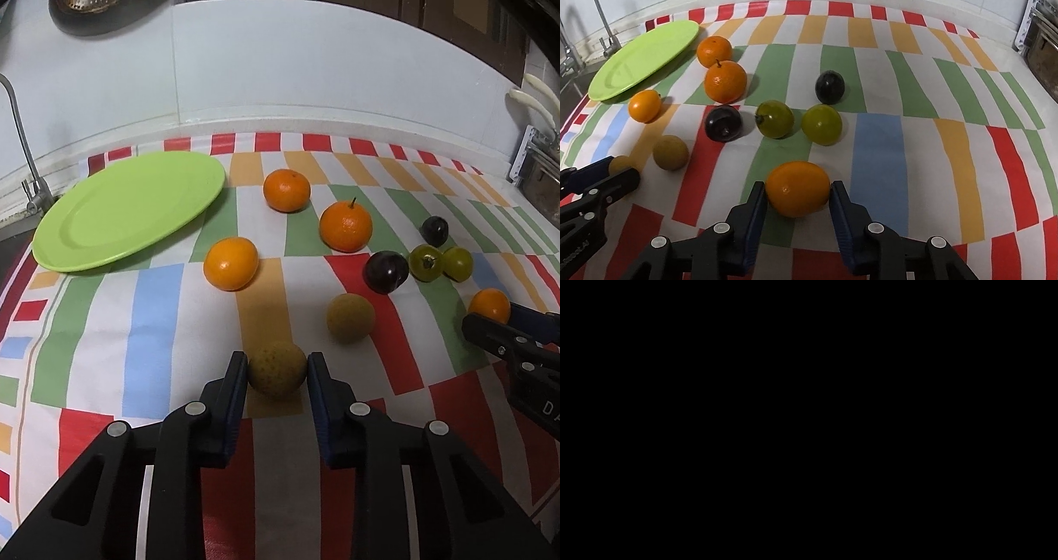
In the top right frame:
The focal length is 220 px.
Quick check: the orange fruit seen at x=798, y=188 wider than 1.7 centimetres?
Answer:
Yes.
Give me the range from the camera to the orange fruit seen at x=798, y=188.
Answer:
Around 0.104 metres.
